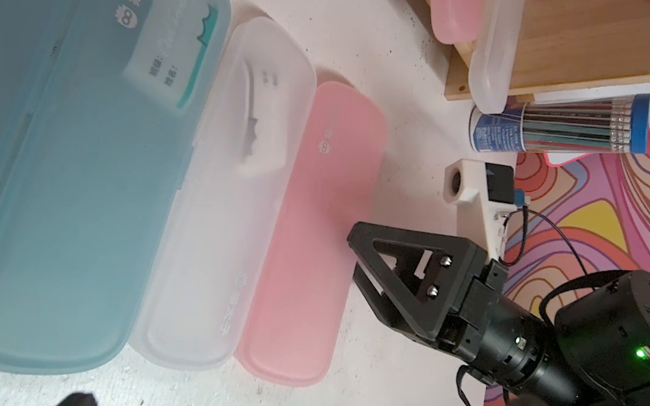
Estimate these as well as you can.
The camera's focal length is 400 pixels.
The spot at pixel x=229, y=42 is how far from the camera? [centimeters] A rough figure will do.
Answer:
About 26 centimeters.
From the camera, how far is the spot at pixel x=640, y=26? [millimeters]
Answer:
About 406 millimeters.
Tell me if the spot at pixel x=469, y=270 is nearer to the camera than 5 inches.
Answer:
No.
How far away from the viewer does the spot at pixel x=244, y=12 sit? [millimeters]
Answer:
About 273 millimeters.
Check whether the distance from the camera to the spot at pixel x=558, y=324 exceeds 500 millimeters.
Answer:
No.
